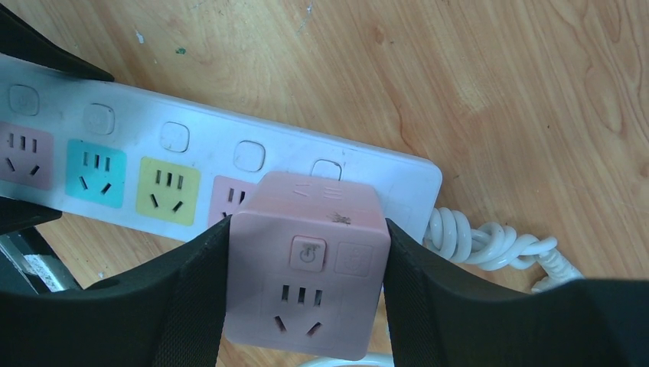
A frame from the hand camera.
To push the power strip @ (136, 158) off the nearer of the photo's left and right edges, which side of it do I poke, left or right? Answer: right
Towing the pink plug and the power strip away from the lens together, is the pink plug the trailing one? Answer: yes
If a sideways scanning beam hits the power strip after the pink plug, is it travelling toward the left or right? Answer: left
If the only one of the pink plug and the power strip left unmoved is the one nearest the lens, is the power strip left unmoved? Answer: no
